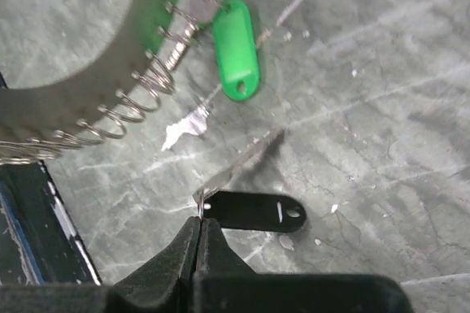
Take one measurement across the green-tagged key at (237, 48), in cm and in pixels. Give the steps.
Real size ≈ 1.9 cm
Edges: (216, 52), (255, 46)
Size in the image = √((255 - 216)² + (52 - 46)²) = 39 px
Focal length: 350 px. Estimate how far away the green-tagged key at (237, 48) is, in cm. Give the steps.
Distance = focal length × real size / size in the image = 350 × 1.9 / 39 = 17.1 cm
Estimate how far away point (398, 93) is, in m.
0.14
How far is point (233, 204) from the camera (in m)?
0.17
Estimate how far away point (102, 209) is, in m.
0.24
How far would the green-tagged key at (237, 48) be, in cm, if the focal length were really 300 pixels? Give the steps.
Distance = focal length × real size / size in the image = 300 × 1.9 / 39 = 14.6 cm
